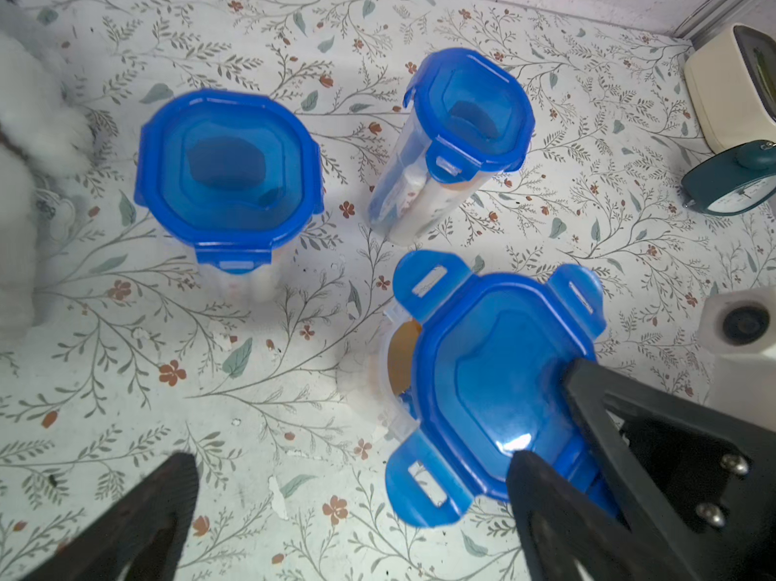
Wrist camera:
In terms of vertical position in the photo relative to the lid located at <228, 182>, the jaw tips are further down.
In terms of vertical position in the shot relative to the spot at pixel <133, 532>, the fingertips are further up.
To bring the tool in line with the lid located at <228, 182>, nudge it left.
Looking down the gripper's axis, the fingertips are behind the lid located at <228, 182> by 105 mm.
